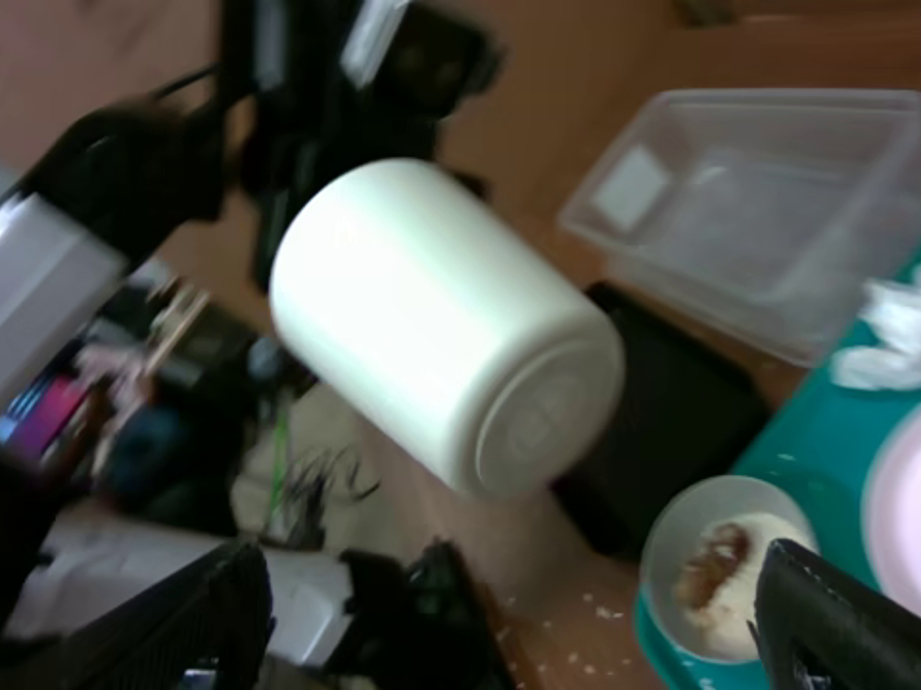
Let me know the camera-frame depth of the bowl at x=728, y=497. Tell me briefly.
43.9 centimetres from the camera.
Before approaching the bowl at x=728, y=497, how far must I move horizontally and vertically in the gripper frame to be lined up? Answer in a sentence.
You'd move 15.2 centimetres right and 21.1 centimetres down.
